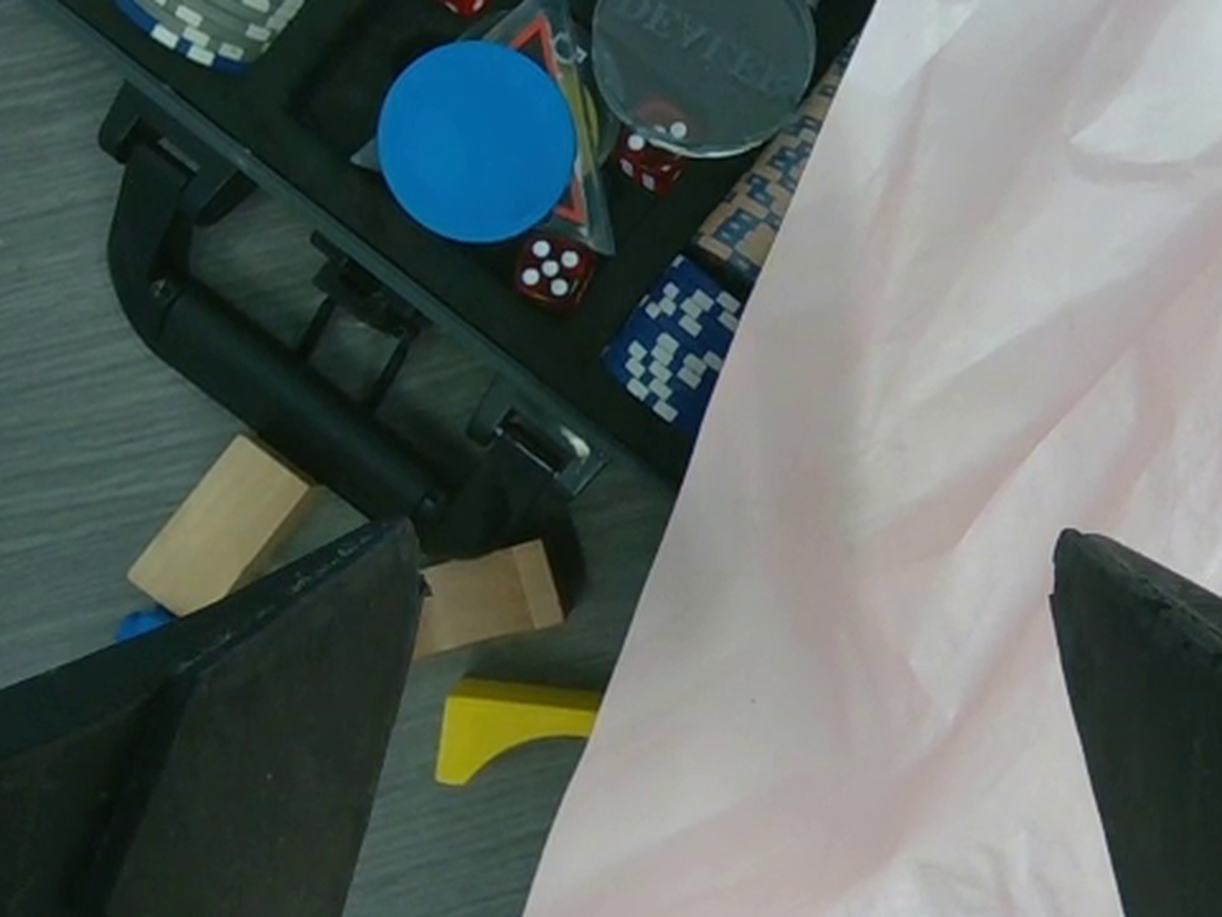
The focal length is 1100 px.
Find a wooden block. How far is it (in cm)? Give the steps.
Location: (247, 506)
Edges: (165, 607), (282, 463)
Apparent size = sqrt((282 - 165)^2 + (607 - 463)^2) = 186 px
Real size: about 5.0 cm
Depth = focal length * real size / apparent size = 1100 * 5.0 / 186 = 29.6 cm
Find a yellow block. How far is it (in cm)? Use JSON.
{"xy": [501, 712], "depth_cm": 30.5}
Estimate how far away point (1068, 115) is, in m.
0.214
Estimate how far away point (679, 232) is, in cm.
28.6
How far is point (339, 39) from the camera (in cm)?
28.3
